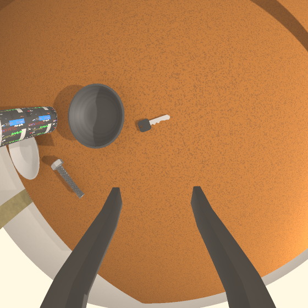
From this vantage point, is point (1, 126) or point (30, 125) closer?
point (1, 126)

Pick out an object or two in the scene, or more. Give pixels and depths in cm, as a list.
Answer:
- can [26,123]: 15.4 cm
- key [148,124]: 22.0 cm
- plate [26,157]: 26.5 cm
- bolt [66,176]: 24.9 cm
- bowl [96,115]: 22.2 cm

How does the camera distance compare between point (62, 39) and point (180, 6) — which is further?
point (62, 39)

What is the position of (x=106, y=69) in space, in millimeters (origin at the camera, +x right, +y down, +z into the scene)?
(-77, -139, 202)

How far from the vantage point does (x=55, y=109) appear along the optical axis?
22.9 cm

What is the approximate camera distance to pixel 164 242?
0.295 meters

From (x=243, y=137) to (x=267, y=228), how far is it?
276 mm

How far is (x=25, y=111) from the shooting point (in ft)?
0.508

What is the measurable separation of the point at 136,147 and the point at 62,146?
0.499 ft

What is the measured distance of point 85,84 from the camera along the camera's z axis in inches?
8.34

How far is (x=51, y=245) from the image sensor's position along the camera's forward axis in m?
1.583

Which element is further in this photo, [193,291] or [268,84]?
[193,291]

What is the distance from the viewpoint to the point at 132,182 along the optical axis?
255 mm

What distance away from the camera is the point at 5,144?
128 millimetres

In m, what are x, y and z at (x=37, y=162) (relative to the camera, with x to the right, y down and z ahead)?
(-0.269, 0.020, 0.258)

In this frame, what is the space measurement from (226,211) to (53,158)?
0.380 metres

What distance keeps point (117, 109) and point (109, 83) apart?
48 millimetres

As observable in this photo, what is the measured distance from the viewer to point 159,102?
0.696 feet
